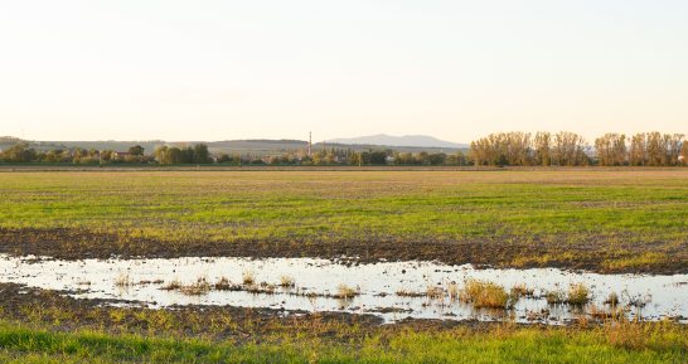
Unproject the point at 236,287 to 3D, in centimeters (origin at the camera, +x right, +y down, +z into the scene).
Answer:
(-276, 271, 2009)

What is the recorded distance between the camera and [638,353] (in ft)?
39.0

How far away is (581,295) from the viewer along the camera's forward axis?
18.8 metres

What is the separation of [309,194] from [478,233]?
27.2 meters

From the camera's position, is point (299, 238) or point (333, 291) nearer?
point (333, 291)

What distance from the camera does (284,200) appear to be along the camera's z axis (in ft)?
169

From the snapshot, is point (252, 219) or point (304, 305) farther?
point (252, 219)

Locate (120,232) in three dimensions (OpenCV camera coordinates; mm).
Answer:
(-9452, 2137, 32795)

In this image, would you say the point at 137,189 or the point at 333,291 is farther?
the point at 137,189

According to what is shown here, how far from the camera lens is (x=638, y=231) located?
33988mm

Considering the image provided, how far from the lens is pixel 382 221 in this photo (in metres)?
38.3

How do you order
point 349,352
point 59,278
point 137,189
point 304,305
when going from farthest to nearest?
1. point 137,189
2. point 59,278
3. point 304,305
4. point 349,352

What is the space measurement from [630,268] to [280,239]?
12.5m

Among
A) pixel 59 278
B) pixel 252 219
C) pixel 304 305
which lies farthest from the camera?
pixel 252 219

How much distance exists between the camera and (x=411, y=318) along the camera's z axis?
1651 cm

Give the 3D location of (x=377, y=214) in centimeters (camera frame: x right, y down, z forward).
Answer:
(169, 172, 4160)

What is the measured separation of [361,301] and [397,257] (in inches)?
315

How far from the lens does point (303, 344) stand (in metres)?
12.7

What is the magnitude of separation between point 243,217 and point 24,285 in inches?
794

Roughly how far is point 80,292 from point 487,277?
11031mm

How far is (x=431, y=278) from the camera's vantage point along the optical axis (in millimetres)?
22060

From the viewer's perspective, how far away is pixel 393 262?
2532cm

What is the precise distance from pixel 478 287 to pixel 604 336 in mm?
5548
